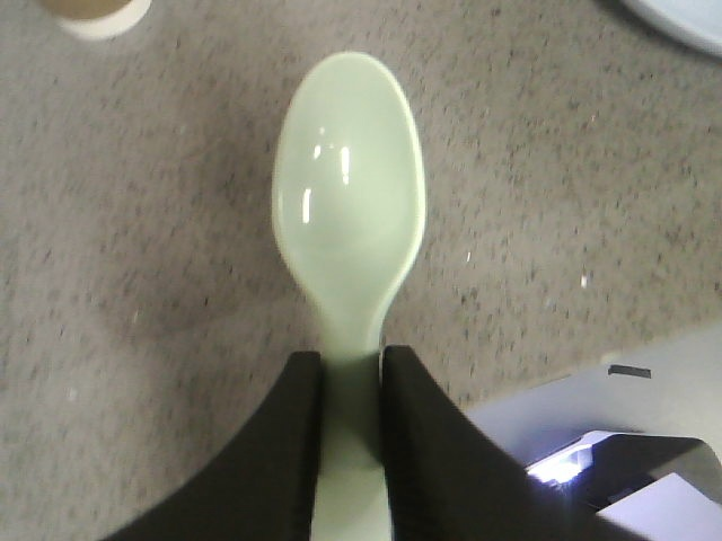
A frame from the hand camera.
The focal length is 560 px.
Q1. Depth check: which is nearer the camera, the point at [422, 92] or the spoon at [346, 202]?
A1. spoon at [346, 202]

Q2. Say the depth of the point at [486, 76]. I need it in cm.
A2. 29.7

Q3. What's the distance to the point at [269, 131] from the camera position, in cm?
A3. 29.2

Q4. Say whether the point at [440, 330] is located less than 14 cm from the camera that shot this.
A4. no

